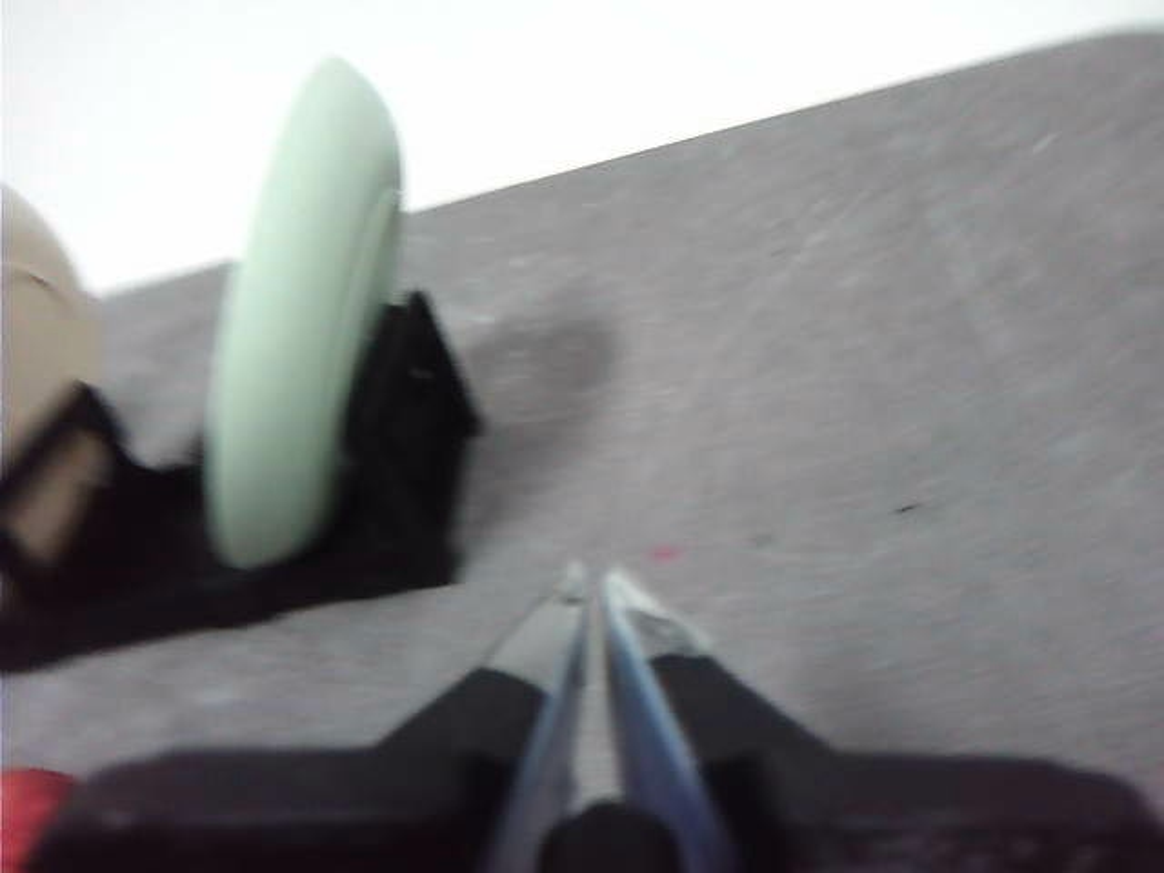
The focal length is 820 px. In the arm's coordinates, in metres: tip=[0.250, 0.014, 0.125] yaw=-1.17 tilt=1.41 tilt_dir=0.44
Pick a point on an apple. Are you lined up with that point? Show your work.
Apple: at (22, 801)
Spot straight below the gripper: below the picture
Gap right in the picture ≈ -0.164 m
Gap up in the picture ≈ 0.028 m
Picture right, in the arm's axes = (cos(yaw), sin(yaw)) = (cos(-1.17), sin(-1.17)) = (0.390, -0.921)
Picture up, in the arm's axes = (-sin(yaw), cos(yaw)) = (0.921, 0.390)
Move = gap right * picture right + gap up * picture up = -0.164 * (0.390, -0.921) + 0.028 * (0.921, 0.390) = (-0.038, 0.162) m
New position = tip + move = (0.250, 0.014) + (-0.038, 0.162) = (0.212, 0.176) m
Distance to move = sqrt((-0.038)^2 + 0.162^2) = 0.166 m
Lined up (within 0.02 m)? 0.166 >= 0.02, so no
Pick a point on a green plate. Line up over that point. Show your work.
Green plate: at (301, 310)
Spot straight below the gripper: below the picture
Gap right in the picture ≈ -0.085 m
Gap up in the picture ≈ 0.127 m
Picture right, in the arm's axes = (cos(yaw), sin(yaw)) = (cos(-1.17), sin(-1.17)) = (0.390, -0.921)
Picture up, in the arm's axes = (-sin(yaw), cos(yaw)) = (0.921, 0.390)
Move = gap right * picture right + gap up * picture up = -0.085 * (0.390, -0.921) + 0.127 * (0.921, 0.390) = (0.084, 0.128) m
New position = tip + move = (0.250, 0.014) + (0.084, 0.128) = (0.334, 0.142) m
Distance to move = sqrt(0.084^2 + 0.128^2) = 0.153 m
Lined up before the move (within 0.02 m)? 0.153 >= 0.02, so no
